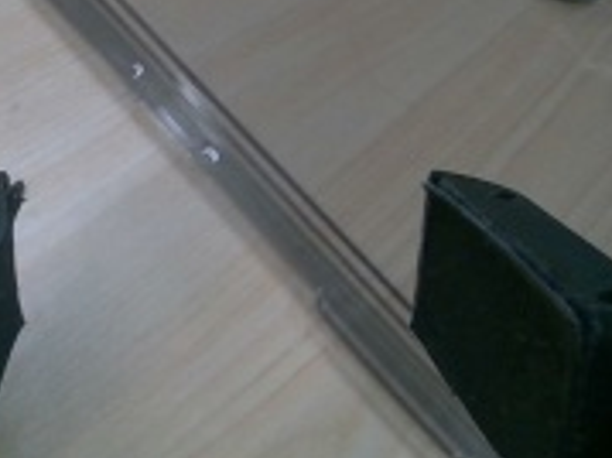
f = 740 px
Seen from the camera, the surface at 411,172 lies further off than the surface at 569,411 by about 4.3 inches.
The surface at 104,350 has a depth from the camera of 5.4 inches.
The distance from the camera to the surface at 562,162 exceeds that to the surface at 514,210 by 4.7 inches.
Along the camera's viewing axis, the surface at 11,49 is 6.0 inches out.
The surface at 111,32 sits 6.6 inches from the camera.
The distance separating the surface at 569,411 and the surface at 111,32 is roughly 5.1 inches.
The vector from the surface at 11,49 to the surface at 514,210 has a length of 4.4 inches.
